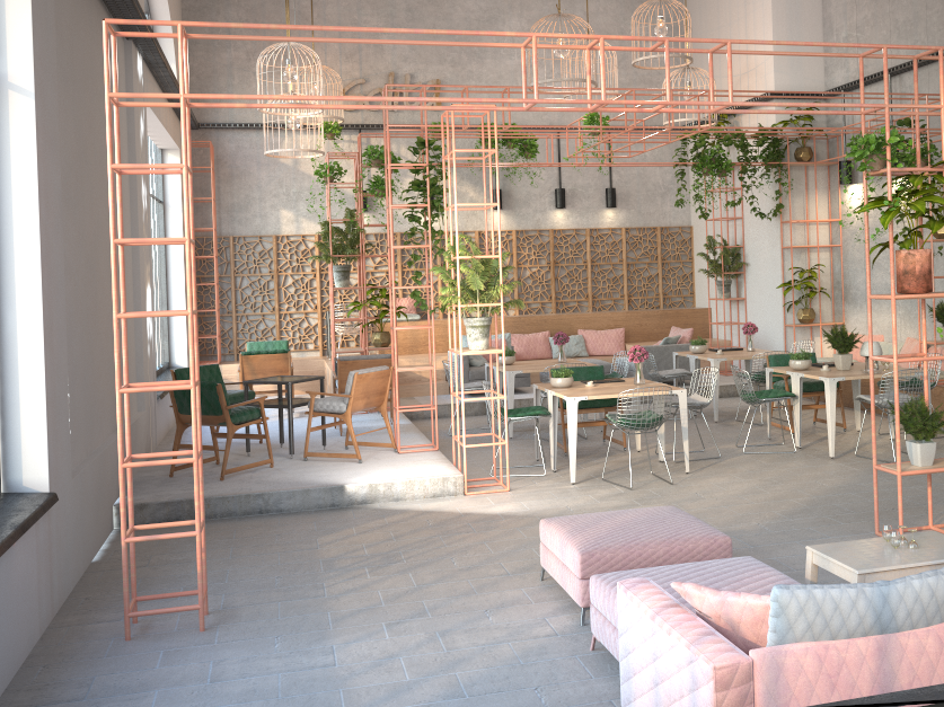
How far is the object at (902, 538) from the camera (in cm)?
547.3
